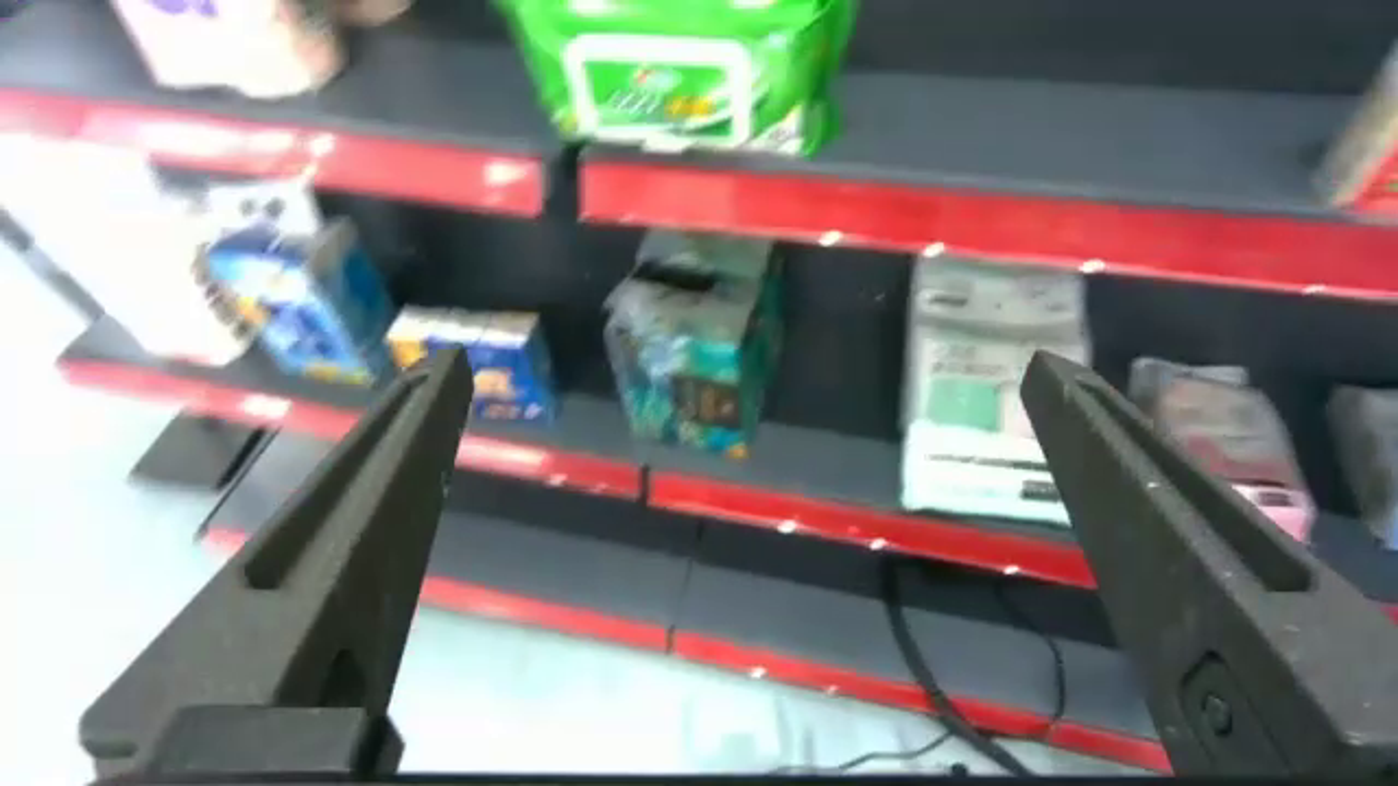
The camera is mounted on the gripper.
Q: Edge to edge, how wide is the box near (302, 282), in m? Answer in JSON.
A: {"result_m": 0.151}
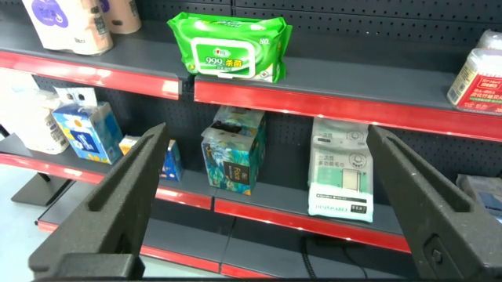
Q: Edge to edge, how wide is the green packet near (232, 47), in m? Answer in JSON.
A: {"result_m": 0.102}
